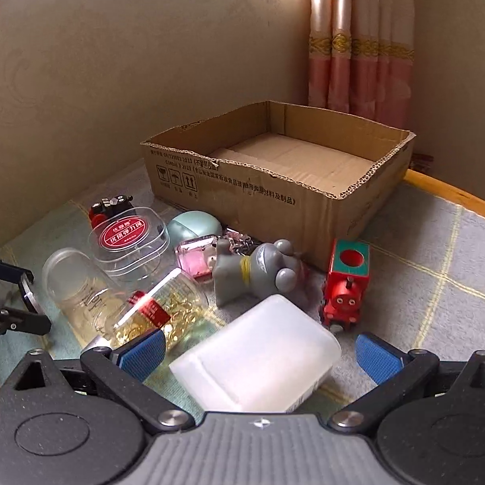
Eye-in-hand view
Q: If the robot grabbed the red toy train located at (345,284) when it meant to grab the red lid label located at (124,232), did it err to the left or right?
a. left
b. right
A: b. right
Q: If the red lid label located at (124,232) were pushed directly away from the centre of the photo, which way would it move in the image, right or left?
a. right
b. left
A: b. left
